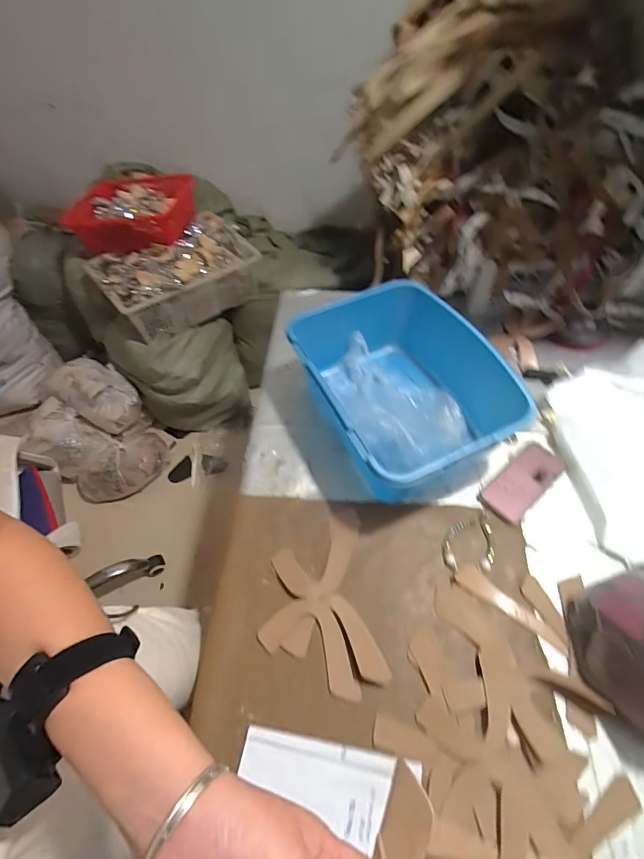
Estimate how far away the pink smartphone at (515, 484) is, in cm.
68.6
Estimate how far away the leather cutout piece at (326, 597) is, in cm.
59.0
